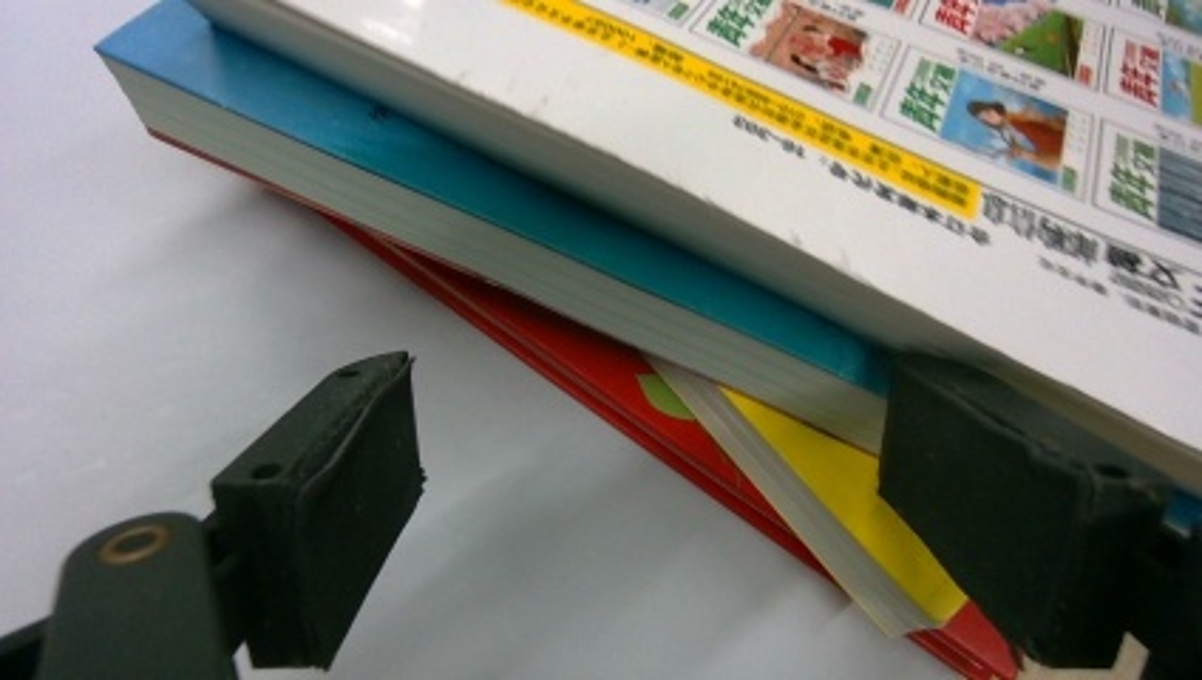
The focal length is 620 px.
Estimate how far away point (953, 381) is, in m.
0.08
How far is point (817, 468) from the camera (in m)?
0.11
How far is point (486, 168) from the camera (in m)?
0.11
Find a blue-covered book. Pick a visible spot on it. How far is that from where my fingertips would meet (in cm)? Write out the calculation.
Where the fingertips would meet: pixel (653, 381), depth ~ 11.4 cm
Blue-covered book: pixel (228, 100), depth ~ 11.5 cm
Forward = object depth - fingertip depth = 11.5 - 11.4 = 0.1 cm
Right of the fingertips ~ -8.0 cm
Down from the fingertips ~ -5.3 cm
Distance = sqrt(forward**2 + right**2 + down**2) = sqrt(0.1**2 + (-8.0)**2 + (-5.3)**2) = 9.6 cm
